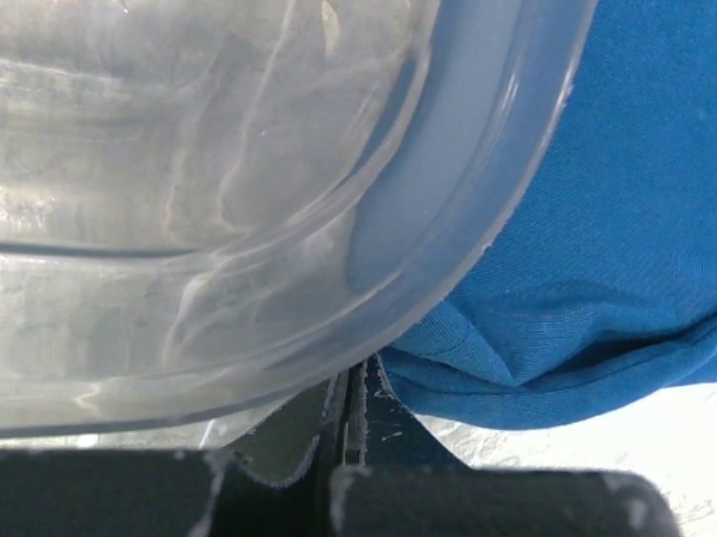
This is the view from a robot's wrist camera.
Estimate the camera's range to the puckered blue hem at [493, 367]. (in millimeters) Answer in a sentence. The distance from the camera to the puckered blue hem at [493, 367] comes out to 189 mm.
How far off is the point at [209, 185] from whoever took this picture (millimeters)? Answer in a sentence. Seen from the camera, the point at [209, 185] lies at a depth of 139 mm.
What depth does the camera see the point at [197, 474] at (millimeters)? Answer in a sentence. Looking through the camera, the point at [197, 474] is about 34 mm away.
